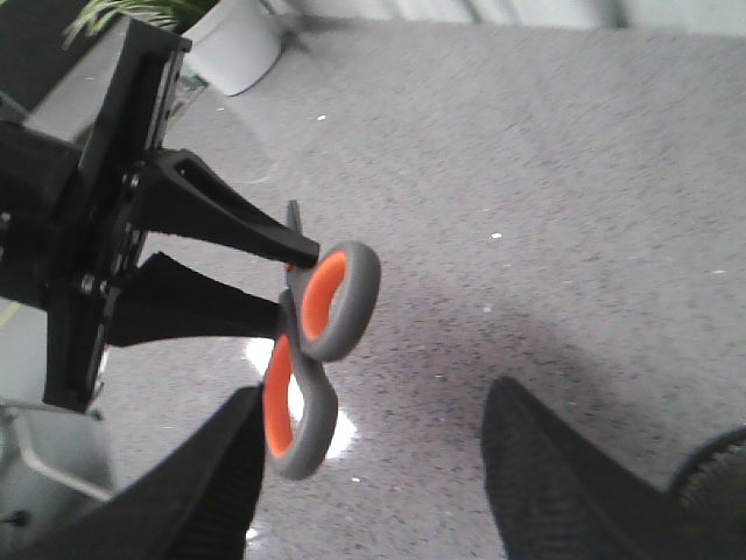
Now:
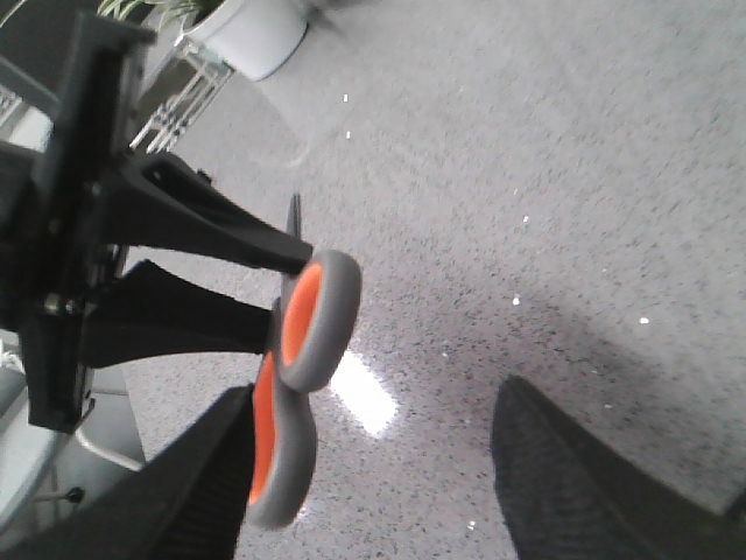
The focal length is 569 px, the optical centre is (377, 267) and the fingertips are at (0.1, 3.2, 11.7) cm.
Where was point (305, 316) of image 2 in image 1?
[327, 298]
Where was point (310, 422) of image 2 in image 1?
[330, 390]
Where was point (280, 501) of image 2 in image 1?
[307, 454]
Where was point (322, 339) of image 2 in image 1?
[350, 315]
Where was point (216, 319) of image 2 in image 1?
[228, 307]
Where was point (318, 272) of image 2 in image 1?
[341, 259]
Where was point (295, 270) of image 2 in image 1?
[306, 263]
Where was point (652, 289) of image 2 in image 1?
[610, 299]
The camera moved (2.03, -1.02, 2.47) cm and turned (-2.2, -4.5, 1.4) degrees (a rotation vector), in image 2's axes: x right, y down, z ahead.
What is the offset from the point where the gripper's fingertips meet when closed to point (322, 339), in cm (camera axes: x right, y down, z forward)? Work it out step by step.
Same point in image 1: (350, 315)
Lens distortion: small
With the camera's turn undone = (350, 315) rotated by (2.2, 4.5, -1.4) degrees = (396, 293)
Disparity in x = 396 - 322 = 74 px
Pixels from centre = 396 - 377 = 19 px
Depth = (focal length · move right - pixels from centre · move ahead) / disparity = (569 · 2.03 - 19 · 2.47) / 74 = (1155.07 - 46.93) / 74 = 1108.14 / 74 = 15.0 cm
Right of the camera = (x - centre x) · depth / focal length = (322 - 377) · 15.0 / 569 = -1.4 cm
Down from the camera = (y - centre y) · depth / focal length = (339 - 267) · 15.0 / 569 = 1.9 cm
Offset = (right, down, depth) - fingertips = (-1.4, 1.9, 15.0) - (0.1, 3.2, 11.7) = (-1.5, -1.3, 3.3) cm
Would the fingertips close on that exact spot? no
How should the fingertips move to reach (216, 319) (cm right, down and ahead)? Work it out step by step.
Same point in image 1: (228, 307)
Lens distortion: small
With the camera's turn undone = (228, 307) rotated by (2.2, 4.5, -1.4) degrees = (276, 288)
Disparity in x = 276 - 216 = 60 px
Pixels from centre = 276 - 377 = -101 px
Depth = (focal length · move right - pixels from centre · move ahead) / disparity = (569 · 2.03 - (-101) · 2.47) / 60 = (1155.07 - (-249.47)) / 60 = 1404.54 / 60 = 23.4 cm
Right of the camera = (x - centre x) · depth / focal length = (216 - 377) · 23.4 / 569 = -6.6 cm
Down from the camera = (y - centre y) · depth / focal length = (319 - 267) · 23.4 / 569 = 2.1 cm
Offset = (right, down, depth) - fingertips = (-6.6, 2.1, 23.4) - (0.1, 3.2, 11.7) = (-6.7, -1.1, 11.7) cm
Would the fingertips close on that exact spot? no
